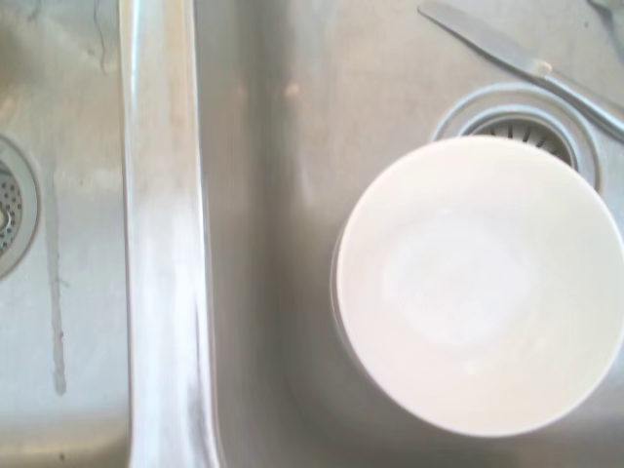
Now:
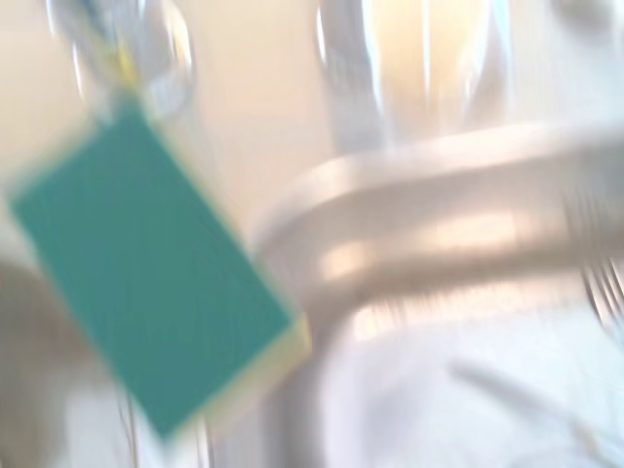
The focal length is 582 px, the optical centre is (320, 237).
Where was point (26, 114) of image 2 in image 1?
out of view
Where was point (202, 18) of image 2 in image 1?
out of view
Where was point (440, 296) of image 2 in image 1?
out of view
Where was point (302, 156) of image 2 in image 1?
out of view
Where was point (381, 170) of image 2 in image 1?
out of view
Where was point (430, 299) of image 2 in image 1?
out of view
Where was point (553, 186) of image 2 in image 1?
out of view
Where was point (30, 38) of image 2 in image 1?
out of view
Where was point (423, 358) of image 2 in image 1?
out of view
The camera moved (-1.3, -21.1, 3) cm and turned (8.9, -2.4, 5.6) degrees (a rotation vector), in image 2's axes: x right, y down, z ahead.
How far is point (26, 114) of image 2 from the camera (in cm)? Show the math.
In image 1: out of view, so can't triangulate
Depth by eye ~ 47.0 cm
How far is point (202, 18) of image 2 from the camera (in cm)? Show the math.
In image 1: out of view, so can't triangulate
Depth by eye ~ 48.1 cm
